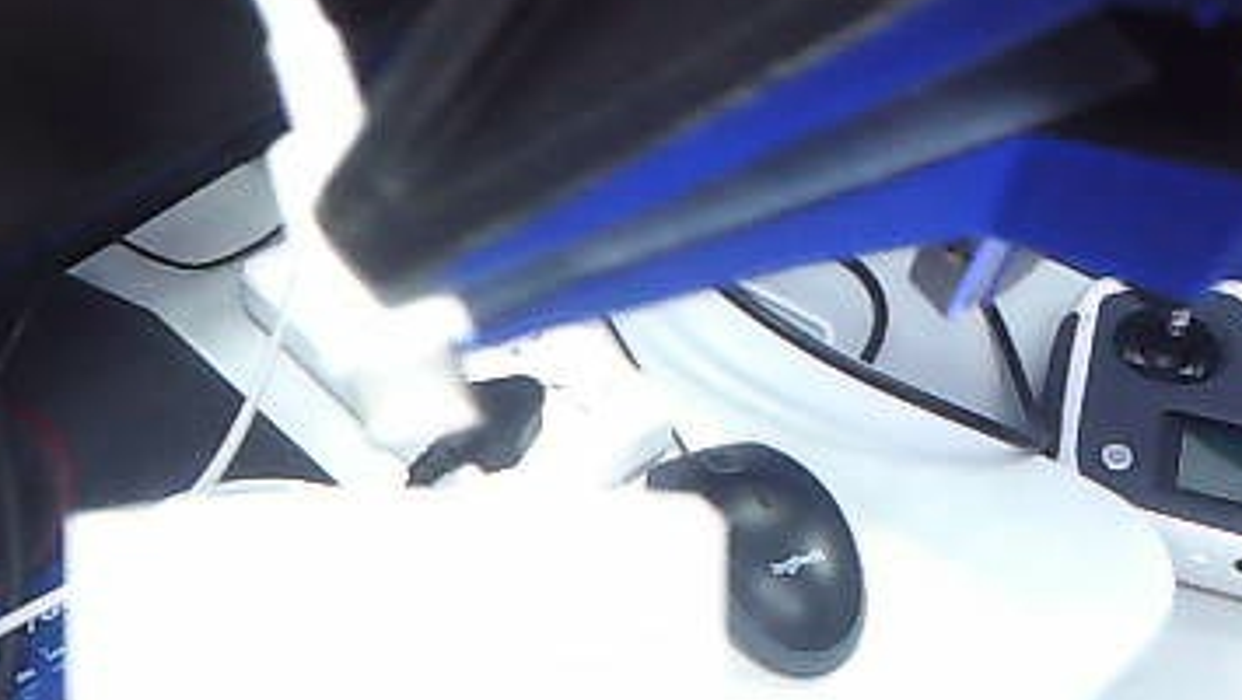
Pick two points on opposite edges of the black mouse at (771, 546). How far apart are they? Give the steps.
Real span ≈ 9.3 cm
Opposite edges: (718, 449), (835, 664)
Span in the image = √((835 − 718)² + (664 − 449)²) = 245 px
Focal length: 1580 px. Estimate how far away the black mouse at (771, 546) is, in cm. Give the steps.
Depth = focal length × real span ÷ span in the image = 1580 × 9.3 ÷ 245 = 60.0 cm
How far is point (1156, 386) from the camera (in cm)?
66.8
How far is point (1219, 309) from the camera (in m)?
0.683
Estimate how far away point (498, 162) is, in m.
0.107
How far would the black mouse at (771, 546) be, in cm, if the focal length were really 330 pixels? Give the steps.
Depth = focal length × real span ÷ span in the image = 330 × 9.3 ÷ 245 = 12.5 cm
